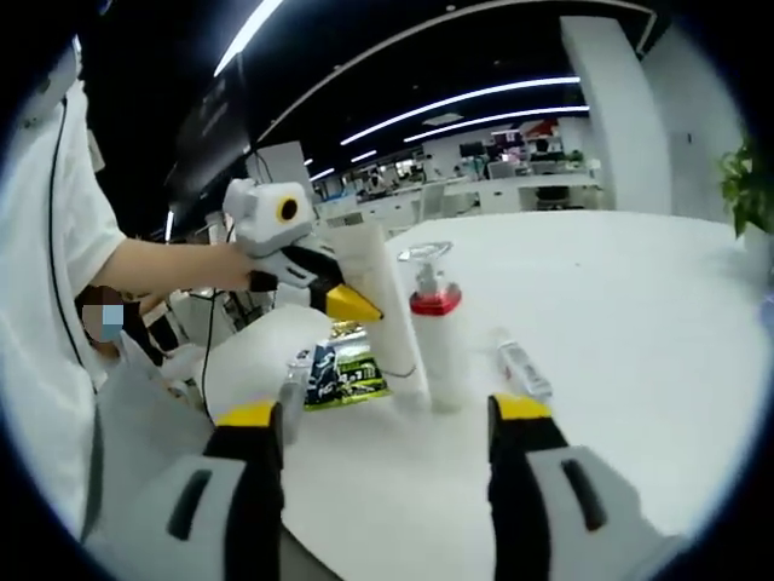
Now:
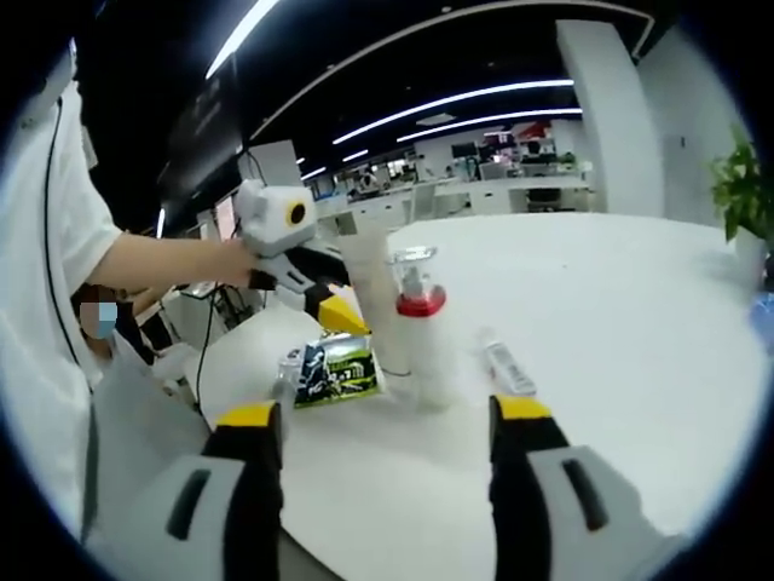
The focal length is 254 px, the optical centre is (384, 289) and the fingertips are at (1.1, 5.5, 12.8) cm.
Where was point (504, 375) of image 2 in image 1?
[520, 375]
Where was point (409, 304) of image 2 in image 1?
[422, 302]
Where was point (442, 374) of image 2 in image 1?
[454, 374]
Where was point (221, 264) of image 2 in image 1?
[222, 266]
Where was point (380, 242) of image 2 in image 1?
[373, 236]
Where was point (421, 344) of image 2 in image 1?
[435, 343]
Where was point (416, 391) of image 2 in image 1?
[429, 392]
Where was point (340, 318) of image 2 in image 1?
[350, 309]
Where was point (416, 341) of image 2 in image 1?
[429, 341]
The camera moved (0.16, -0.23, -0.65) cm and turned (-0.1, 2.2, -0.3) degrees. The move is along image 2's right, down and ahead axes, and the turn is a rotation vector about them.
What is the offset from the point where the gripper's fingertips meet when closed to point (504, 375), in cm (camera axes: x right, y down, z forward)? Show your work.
Match in image 1: (520, 375)
Lens distortion: too large to triangulate
Depth ≈ 22.5 cm
Right of the camera ≈ 12.1 cm
Down from the camera ≈ 8.8 cm
From the fingertips = (right, down, depth) − fingertips = (12.1, 8.8, 22.5) − (1.1, 5.5, 12.8) = (11.0, 3.3, 9.7) cm
Would closing now pinch that exact spot? no
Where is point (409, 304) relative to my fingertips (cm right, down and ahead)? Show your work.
Match in image 1: (422, 302)
Lens distortion: small
Without the rotation = (422, 302) rotated by (0.1, -2.2, 0.3) degrees = (412, 302)
Disparity in x = 412 − 409 = 3 px, too small to triangulate
Depth ≈ 20.8 cm
Right of the camera = (x − centre x) × depth / focal length = (409 − 384) × 20.8 / 254 = 2.0 cm
Down from the camera = (y − centre y) × depth / focal length = (304 − 289) × 20.8 / 254 = 1.2 cm
From the fingertips = (right, down, depth) − fingertips = (2.0, 1.2, 20.8) − (1.1, 5.5, 12.8) = (0.9, -4.3, 8.0) cm
Would closing now pinch that exact spot? no
